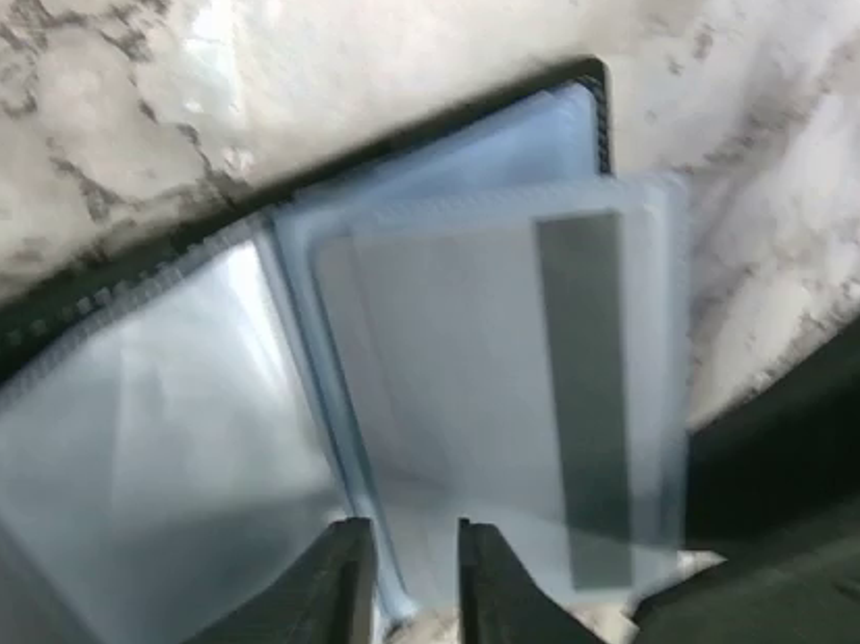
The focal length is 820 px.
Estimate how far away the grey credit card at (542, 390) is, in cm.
14.5
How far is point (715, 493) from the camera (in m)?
0.166
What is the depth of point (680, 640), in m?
0.137
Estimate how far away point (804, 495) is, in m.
0.171
